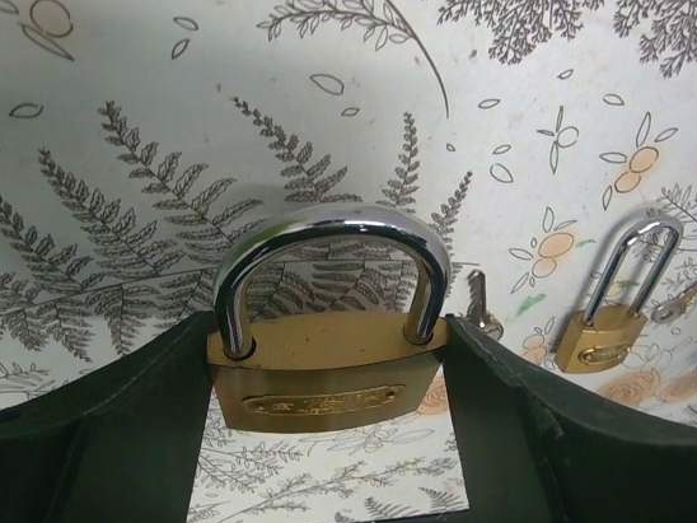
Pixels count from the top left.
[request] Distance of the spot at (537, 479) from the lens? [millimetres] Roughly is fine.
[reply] 82 mm
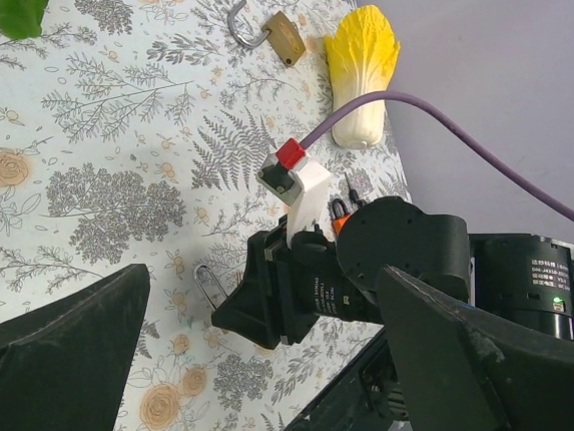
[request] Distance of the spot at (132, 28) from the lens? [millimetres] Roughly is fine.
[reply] 395 mm
